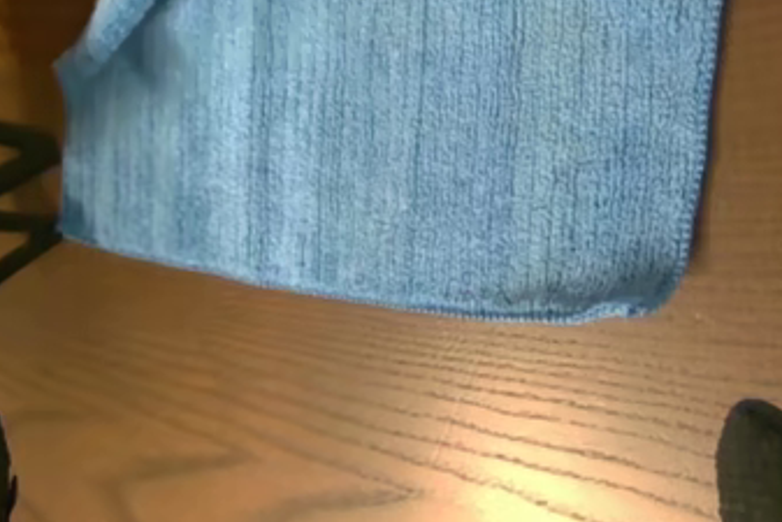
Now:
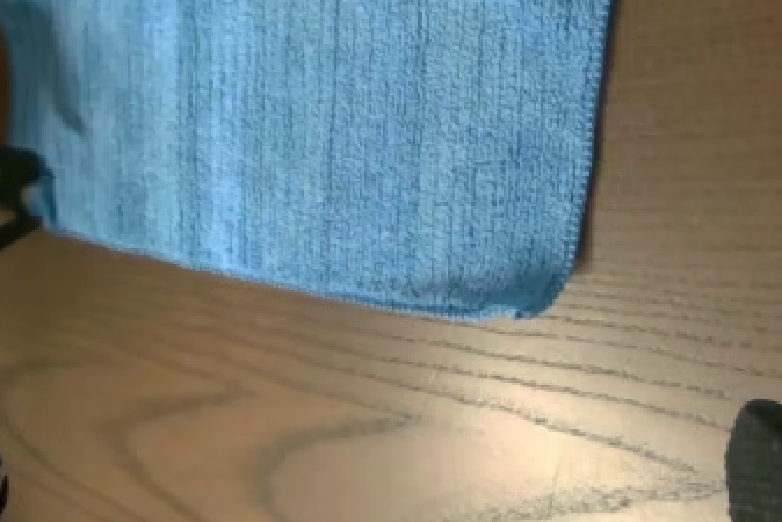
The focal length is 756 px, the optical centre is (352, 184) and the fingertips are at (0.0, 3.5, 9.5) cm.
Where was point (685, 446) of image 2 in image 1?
out of view
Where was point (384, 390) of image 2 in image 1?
[386, 463]
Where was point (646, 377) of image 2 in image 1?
[648, 464]
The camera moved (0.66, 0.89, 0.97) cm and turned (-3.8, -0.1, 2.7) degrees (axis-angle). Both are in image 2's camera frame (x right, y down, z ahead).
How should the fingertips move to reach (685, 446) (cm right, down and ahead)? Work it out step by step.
In image 1: out of view, so can't triangulate
Depth by eye ≈ 22.7 cm
Right of the camera ≈ 10.1 cm
Down from the camera ≈ 8.0 cm
Offset = (right, down, depth) − fingertips = (10.1, 8.0, 22.7) − (0.0, 3.5, 9.5) = (10.1, 4.5, 13.2) cm
Would the fingertips close on that exact spot? no
